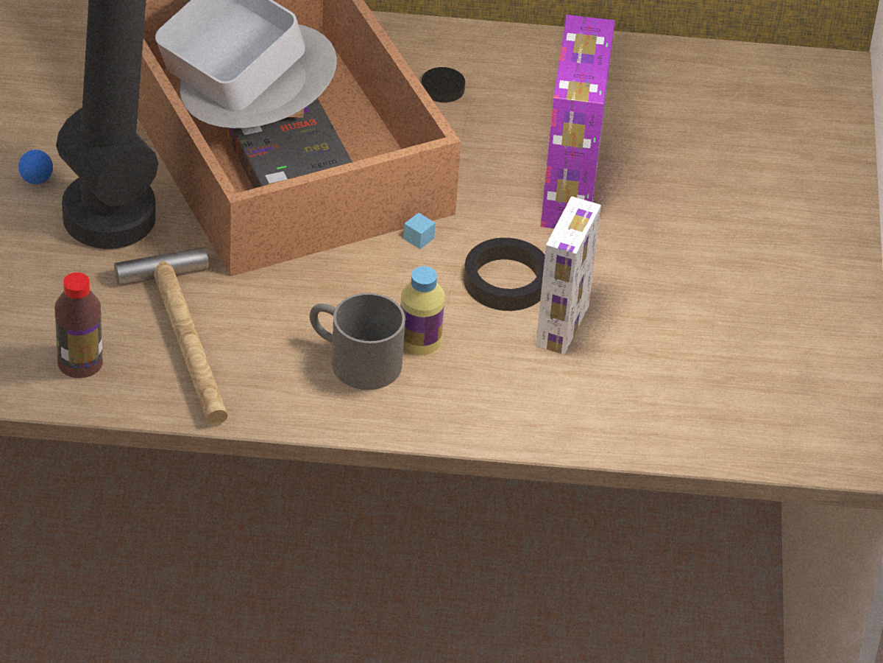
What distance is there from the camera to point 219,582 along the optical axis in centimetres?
446.5

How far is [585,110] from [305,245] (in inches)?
14.86

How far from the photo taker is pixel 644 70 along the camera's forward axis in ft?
12.938

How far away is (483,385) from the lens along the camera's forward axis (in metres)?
3.518

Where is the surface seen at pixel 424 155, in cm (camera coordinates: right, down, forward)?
(-2.1, -21.3, 363.0)

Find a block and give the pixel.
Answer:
(419, 230)

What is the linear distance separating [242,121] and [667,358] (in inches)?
23.74

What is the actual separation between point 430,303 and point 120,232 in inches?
16.03

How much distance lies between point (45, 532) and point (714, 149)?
1277 mm

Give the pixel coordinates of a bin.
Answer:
(230, 47)

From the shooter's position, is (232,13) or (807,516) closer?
(232,13)

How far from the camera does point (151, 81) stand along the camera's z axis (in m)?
3.719

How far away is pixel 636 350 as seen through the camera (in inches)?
140.68

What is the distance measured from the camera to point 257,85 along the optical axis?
146.72 inches

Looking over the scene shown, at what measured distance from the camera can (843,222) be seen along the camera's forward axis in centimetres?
375.3

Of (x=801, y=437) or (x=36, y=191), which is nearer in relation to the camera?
(x=801, y=437)

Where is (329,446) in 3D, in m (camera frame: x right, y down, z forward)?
(-0.128, 0.132, 3.438)

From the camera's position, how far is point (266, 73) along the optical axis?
3729 millimetres
